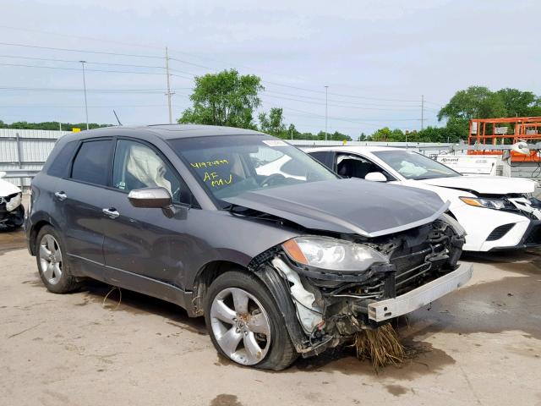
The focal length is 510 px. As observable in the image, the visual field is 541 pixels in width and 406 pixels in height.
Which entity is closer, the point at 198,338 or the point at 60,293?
the point at 198,338

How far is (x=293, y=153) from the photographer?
5215 mm

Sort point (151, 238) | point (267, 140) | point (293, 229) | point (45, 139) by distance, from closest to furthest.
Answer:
point (293, 229) < point (151, 238) < point (267, 140) < point (45, 139)

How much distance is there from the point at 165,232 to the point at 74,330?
1.34 m

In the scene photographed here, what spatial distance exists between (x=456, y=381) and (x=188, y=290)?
204 cm

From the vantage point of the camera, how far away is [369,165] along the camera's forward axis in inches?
295

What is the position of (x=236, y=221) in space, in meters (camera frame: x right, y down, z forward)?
(-0.25, 0.13, 3.68)

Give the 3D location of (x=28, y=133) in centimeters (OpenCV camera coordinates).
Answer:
(-1281, -369, 2695)

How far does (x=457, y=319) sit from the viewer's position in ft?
15.5

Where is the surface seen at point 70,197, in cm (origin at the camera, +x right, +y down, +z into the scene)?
(-200, -6, 511)

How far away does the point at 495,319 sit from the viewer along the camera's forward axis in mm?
4742

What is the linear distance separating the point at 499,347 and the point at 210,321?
2.30 metres

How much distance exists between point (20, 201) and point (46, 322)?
19.1 feet

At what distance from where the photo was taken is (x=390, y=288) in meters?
3.36

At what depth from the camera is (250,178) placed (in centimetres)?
439

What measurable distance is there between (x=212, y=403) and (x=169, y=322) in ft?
5.18

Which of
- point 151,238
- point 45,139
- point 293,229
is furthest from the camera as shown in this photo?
point 45,139

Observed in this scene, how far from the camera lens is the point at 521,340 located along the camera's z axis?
165 inches

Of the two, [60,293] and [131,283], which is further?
[60,293]

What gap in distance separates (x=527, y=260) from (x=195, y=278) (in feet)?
16.6

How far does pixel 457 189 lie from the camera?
22.1 ft

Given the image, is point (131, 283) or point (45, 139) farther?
point (45, 139)

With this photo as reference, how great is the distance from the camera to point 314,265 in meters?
3.27
